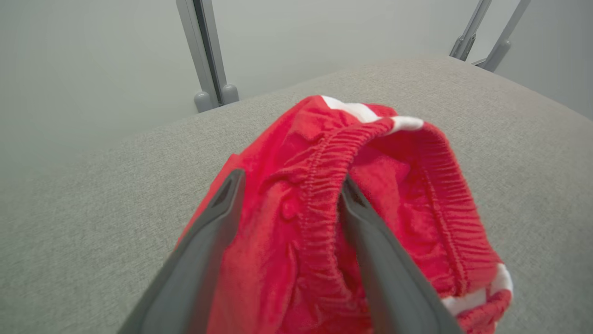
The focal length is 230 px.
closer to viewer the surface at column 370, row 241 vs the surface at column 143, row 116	The surface at column 370, row 241
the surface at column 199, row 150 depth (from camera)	23.9 cm
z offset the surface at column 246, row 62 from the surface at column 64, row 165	32.1 cm
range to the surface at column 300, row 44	59.9 cm
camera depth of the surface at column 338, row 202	9.0 cm
